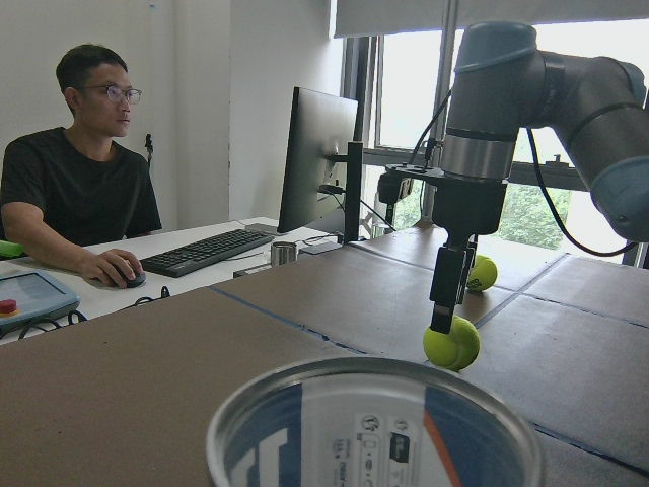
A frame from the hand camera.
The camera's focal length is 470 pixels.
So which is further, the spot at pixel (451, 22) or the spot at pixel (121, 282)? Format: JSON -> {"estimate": "spot at pixel (451, 22)"}
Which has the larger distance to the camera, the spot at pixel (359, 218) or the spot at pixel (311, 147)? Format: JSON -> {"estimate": "spot at pixel (359, 218)"}
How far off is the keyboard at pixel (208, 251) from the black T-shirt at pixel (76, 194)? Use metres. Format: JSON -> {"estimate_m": 0.45}
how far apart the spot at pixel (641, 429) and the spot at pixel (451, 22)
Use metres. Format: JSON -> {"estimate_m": 1.07}
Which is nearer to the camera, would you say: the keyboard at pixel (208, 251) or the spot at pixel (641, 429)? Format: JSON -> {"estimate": "spot at pixel (641, 429)"}
